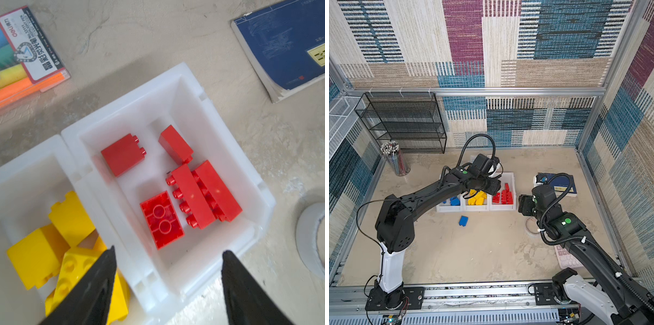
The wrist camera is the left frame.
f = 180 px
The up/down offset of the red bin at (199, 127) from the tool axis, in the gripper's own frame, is 3.1 cm up.
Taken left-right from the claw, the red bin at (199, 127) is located 3.2 cm right.
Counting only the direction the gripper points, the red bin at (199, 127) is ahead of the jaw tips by 11.6 cm.
